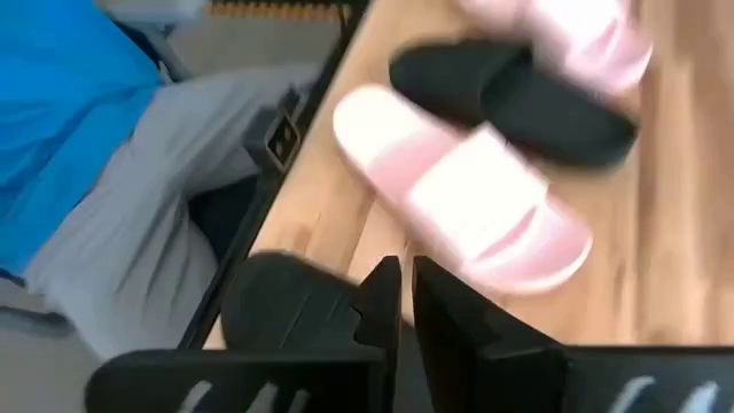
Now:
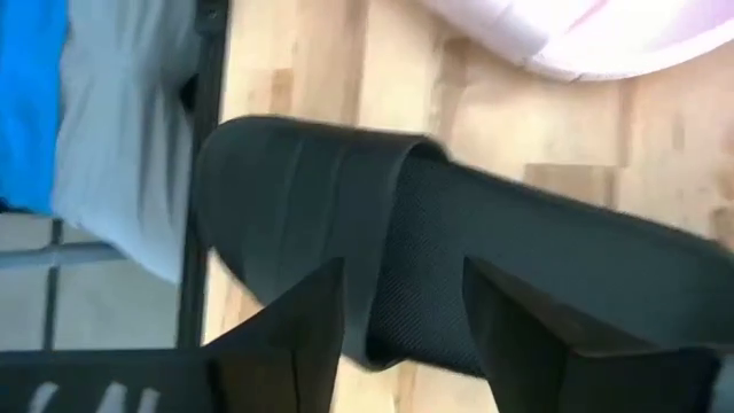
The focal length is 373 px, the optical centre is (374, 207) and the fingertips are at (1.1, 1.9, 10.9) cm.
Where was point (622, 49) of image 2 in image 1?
[506, 279]
